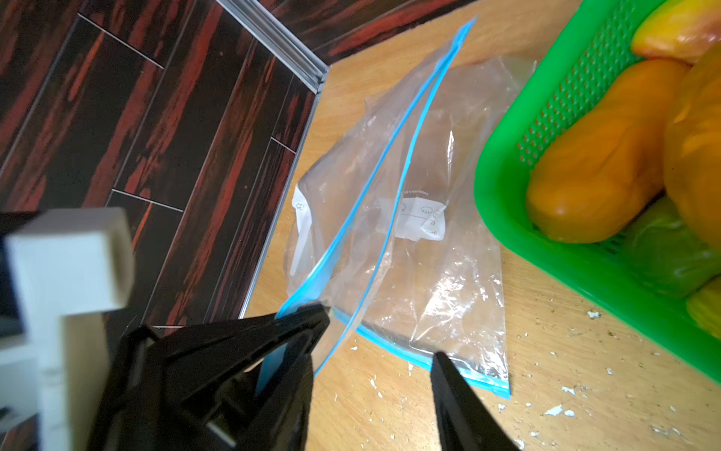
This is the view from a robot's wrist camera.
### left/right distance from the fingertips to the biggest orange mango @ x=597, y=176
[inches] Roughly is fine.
Right 6 in.

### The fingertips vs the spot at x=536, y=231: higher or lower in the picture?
Lower.

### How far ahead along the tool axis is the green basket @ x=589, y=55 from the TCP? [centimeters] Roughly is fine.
17 cm.

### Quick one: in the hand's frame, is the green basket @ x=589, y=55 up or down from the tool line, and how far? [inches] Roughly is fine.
Up 4 in.

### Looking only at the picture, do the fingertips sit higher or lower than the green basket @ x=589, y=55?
Lower.

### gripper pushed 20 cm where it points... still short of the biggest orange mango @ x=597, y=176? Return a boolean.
False

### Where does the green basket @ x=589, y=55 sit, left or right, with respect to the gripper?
Right.

